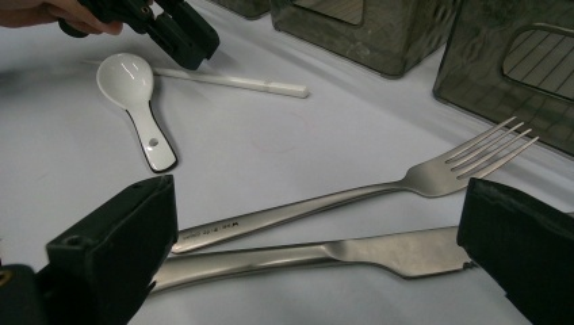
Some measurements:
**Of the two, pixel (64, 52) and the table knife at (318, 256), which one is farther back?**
pixel (64, 52)

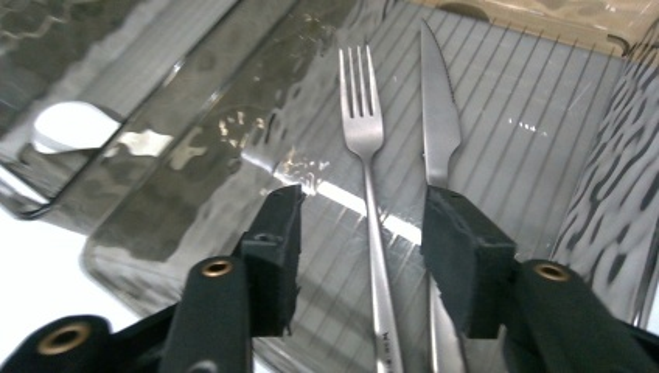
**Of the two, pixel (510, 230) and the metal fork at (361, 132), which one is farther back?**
the metal fork at (361, 132)

